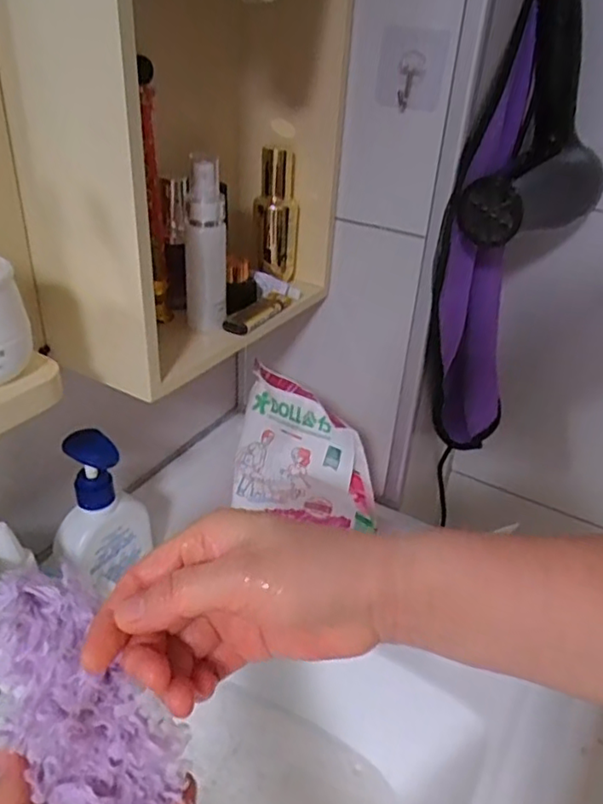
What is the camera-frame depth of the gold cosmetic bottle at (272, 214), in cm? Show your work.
Edge pixels: (275, 147), (275, 277)
Actual size parallel to the image plane ≈ 12.3 cm
Size in pixels = 277 − 147 = 130 px
Focal length ≈ 620 px
Depth = focal length × actual size / size in pixels = 620 × 12.3 / 130 = 58.7 cm
